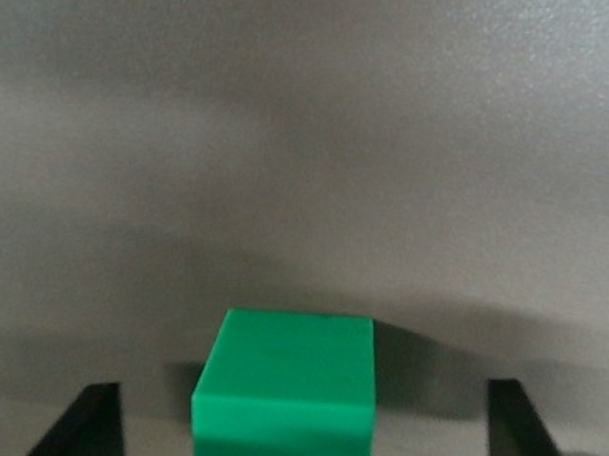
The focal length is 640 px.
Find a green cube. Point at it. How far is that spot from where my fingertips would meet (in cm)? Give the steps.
Where the fingertips would meet: at (305, 393), depth ≈ 16.4 cm
Green cube: at (286, 390), depth ≈ 12.5 cm
Forward = object depth − fingertip depth = 12.5 − 16.4 = -3.9 cm
Right of the fingertips ≈ -0.1 cm
Down from the fingertips ≈ -1.5 cm
Distance = √(forward² + right² + down²) = √((-3.9)² + (-0.1)² + (-1.5)²) = 4.2 cm
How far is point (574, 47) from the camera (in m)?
0.133
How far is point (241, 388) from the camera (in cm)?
12.5
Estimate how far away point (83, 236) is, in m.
0.148
